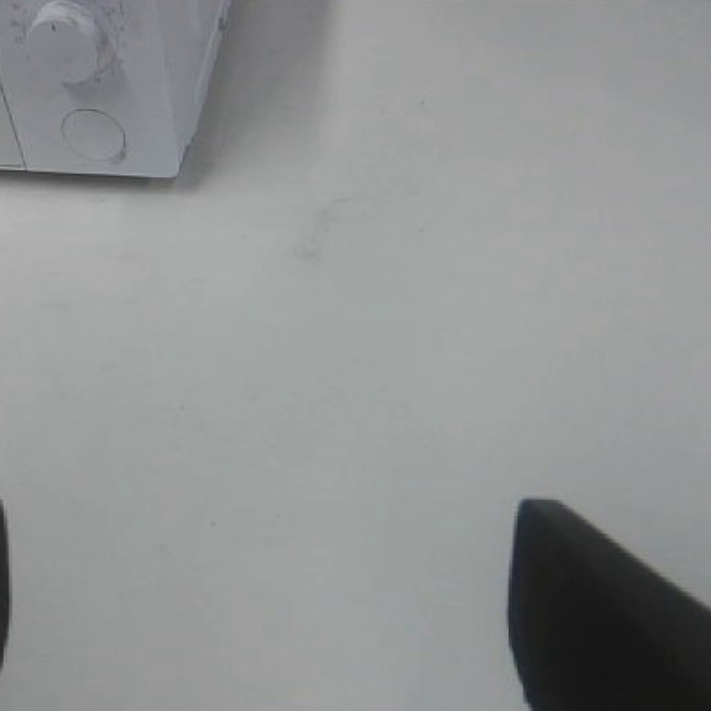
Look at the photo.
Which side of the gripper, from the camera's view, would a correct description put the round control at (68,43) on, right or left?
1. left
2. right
1
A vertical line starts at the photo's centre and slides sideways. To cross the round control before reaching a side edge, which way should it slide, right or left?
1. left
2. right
1
